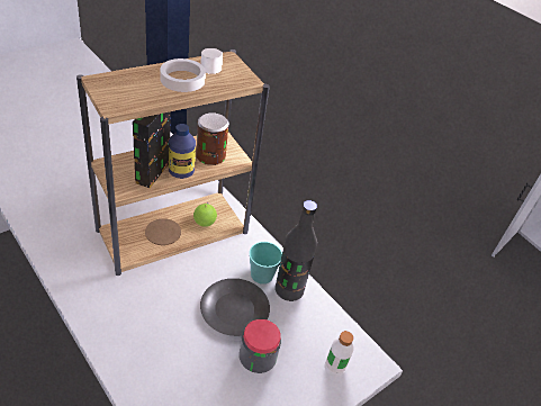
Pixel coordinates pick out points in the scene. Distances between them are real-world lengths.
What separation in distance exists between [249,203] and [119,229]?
0.355 meters

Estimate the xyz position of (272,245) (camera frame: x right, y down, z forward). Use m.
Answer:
(0.005, 0.110, 1.438)

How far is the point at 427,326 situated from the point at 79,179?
5.433ft

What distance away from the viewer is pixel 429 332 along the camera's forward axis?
248.9 cm

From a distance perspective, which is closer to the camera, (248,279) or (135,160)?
(135,160)

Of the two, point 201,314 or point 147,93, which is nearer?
point 147,93

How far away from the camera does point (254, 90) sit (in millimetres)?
1234

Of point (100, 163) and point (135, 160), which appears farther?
point (100, 163)

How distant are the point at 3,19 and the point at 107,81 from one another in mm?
1102

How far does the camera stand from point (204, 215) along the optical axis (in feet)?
4.925

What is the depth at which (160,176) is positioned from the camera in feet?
4.352

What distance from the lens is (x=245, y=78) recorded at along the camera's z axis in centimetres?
125.5

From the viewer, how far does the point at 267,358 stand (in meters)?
1.214

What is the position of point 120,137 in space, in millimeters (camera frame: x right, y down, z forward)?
(-484, -211, 1799)

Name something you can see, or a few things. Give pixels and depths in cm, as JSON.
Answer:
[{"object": "plate", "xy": [233, 305], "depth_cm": 137.9}, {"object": "jar", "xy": [260, 345], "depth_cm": 120.2}, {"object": "coaster", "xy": [163, 232], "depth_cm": 150.2}, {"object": "bottle", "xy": [340, 354], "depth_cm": 122.0}]

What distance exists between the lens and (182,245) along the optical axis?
1.482 metres

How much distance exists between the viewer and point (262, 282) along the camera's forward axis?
4.721 feet

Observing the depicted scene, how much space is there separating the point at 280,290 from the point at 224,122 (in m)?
0.440
